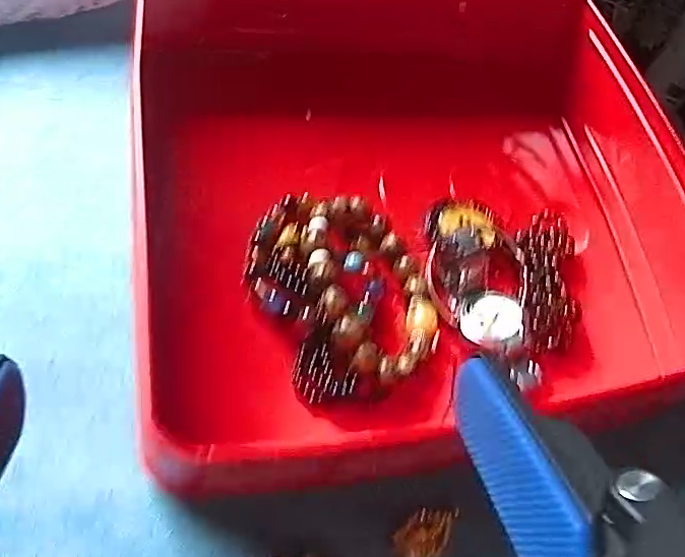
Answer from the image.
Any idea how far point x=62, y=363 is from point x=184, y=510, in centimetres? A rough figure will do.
7 centimetres
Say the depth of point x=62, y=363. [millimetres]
213 millimetres
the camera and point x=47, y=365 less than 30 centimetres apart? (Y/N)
Y
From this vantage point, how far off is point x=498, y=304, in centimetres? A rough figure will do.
26 centimetres
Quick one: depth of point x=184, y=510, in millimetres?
202 millimetres
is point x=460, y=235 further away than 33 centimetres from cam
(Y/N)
N
